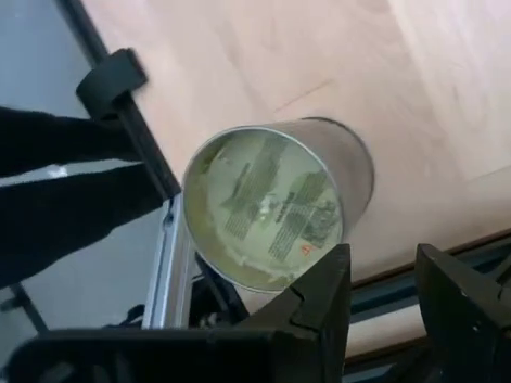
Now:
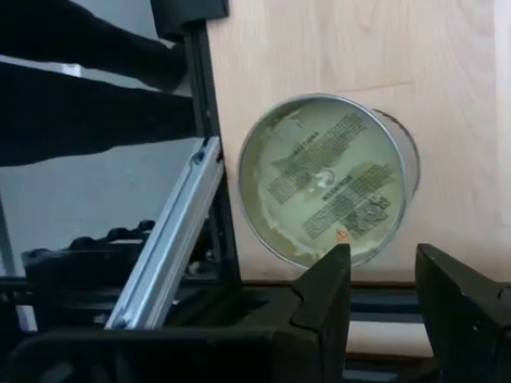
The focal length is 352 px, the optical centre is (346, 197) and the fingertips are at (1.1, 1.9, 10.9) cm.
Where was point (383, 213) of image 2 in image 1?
[334, 215]
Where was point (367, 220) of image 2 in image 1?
[322, 227]
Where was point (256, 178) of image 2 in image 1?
[211, 224]
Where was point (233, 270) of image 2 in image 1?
[241, 312]
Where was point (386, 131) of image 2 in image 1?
[300, 143]
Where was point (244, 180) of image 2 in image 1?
[197, 231]
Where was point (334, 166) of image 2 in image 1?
[274, 188]
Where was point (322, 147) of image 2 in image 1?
[257, 174]
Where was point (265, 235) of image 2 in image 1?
[234, 275]
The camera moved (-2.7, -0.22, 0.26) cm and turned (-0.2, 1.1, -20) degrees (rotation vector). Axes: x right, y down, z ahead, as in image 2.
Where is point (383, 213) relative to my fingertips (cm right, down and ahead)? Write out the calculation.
In image 1: (334, 215)
Lens distortion: small
Corrected for the turn = (334, 215) rotated by (0.2, -1.1, 20) degrees = (322, 207)
Disparity in x = 322 − 383 = -61 px
Pixels from centre = 322 − 346 = -24 px
Depth = (focal length × move right − pixels from centre × move ahead) / disparity = (352 × (-2.7) − (-24) × 0.26) / (-61) = (-950.4 − (-6.24)) / (-61) = -944.16 / (-61) = 15.5 cm
Right of the camera = (x − centre x) × depth / focal length = (383 − 346) × 15.5 / 352 = 1.6 cm
Down from the camera = (y − centre y) × depth / focal length = (213 − 197) × 15.5 / 352 = 0.7 cm
Offset = (right, down, depth) − fingertips = (1.6, 0.7, 15.5) − (1.1, 1.9, 10.9) = (0.5, -1.2, 4.6) cm
Is that point where the fingertips would close? no
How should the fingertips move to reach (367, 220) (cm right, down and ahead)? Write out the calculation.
In image 1: (322, 227)
Lens distortion: small
Corrected for the turn = (322, 227) rotated by (0.2, -1.1, 20) degrees = (307, 215)
Disparity in x = 307 − 367 = -60 px
Pixels from centre = 307 − 346 = -39 px
Depth = (focal length × move right − pixels from centre × move ahead) / disparity = (352 × (-2.7) − (-39) × 0.26) / (-60) = (-950.4 − (-10.14)) / (-60) = -940.26 / (-60) = 15.7 cm
Right of the camera = (x − centre x) × depth / focal length = (367 − 346) × 15.7 / 352 = 0.9 cm
Down from the camera = (y − centre y) × depth / focal length = (220 − 197) × 15.7 / 352 = 1.0 cm
Offset = (right, down, depth) − fingertips = (0.9, 1.0, 15.7) − (1.1, 1.9, 10.9) = (-0.2, -0.9, 4.8) cm
Is that point where the fingertips would close? no
